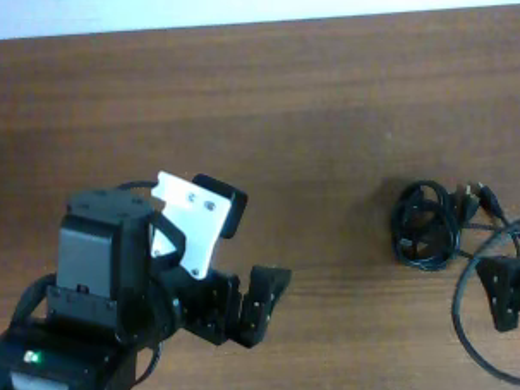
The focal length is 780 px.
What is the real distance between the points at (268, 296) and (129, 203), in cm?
14.5
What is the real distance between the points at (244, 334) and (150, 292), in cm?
9.7
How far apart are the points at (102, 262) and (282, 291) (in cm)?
21.4
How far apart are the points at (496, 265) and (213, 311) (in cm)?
24.0
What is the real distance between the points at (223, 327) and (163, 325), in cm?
5.7
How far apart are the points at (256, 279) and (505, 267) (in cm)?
20.4
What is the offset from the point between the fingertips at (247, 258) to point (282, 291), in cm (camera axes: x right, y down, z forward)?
3.3, 3.0, -3.2
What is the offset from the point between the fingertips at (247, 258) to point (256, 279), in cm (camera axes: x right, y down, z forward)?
1.4, 2.1, -9.1
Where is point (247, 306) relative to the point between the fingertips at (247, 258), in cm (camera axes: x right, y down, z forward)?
0.7, 4.3, -8.5
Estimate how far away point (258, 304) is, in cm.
63.4
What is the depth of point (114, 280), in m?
0.527
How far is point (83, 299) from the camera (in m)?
0.526
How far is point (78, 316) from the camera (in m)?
0.533
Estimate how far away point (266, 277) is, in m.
0.629
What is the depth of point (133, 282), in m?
0.545
